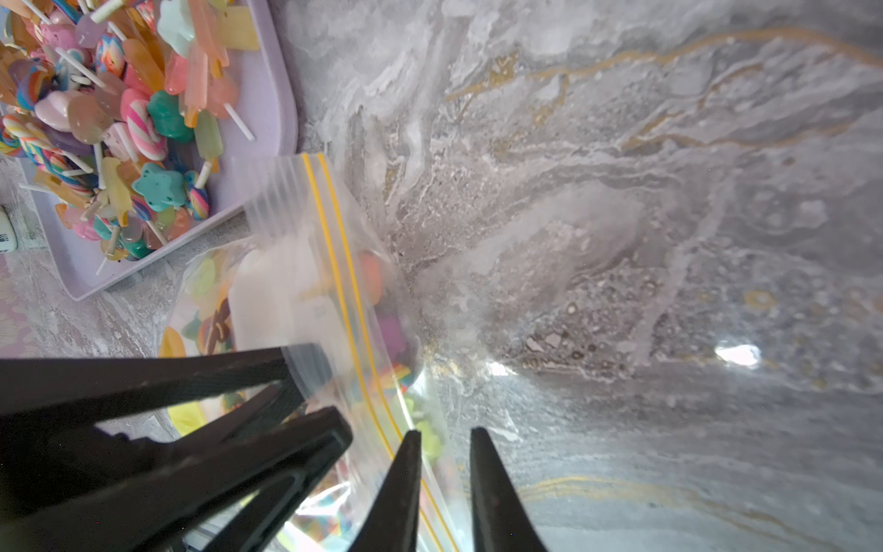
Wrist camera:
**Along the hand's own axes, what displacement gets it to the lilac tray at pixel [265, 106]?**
9 cm left / 9 cm up / 10 cm forward

